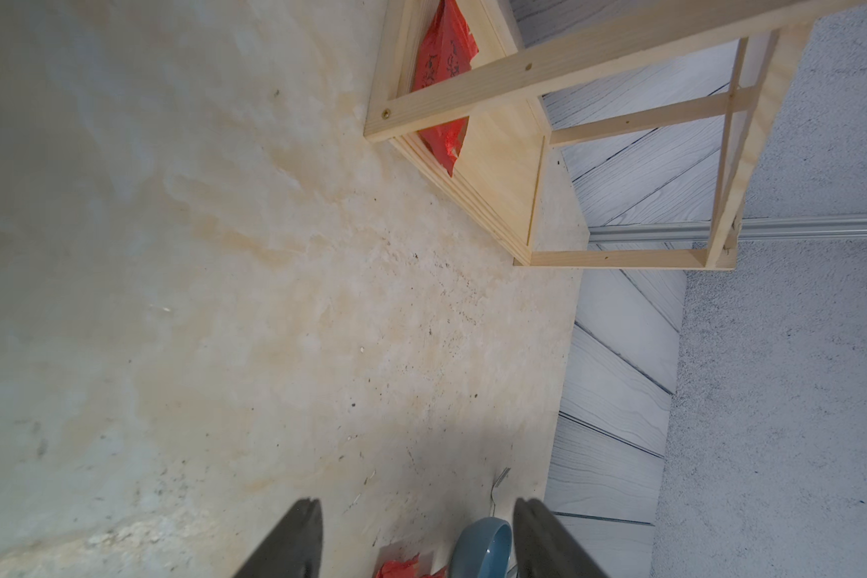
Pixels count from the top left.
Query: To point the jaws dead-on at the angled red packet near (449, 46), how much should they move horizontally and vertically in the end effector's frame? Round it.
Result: Right: 3 centimeters, then up: 14 centimeters.
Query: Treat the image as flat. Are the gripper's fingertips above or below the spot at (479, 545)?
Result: Above.
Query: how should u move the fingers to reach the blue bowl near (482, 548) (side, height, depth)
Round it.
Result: Right: 9 centimeters, then down: 32 centimeters, then forward: 18 centimeters.
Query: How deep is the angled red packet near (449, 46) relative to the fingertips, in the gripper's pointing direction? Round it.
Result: 23 centimeters.
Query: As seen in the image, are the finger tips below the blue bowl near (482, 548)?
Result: No.
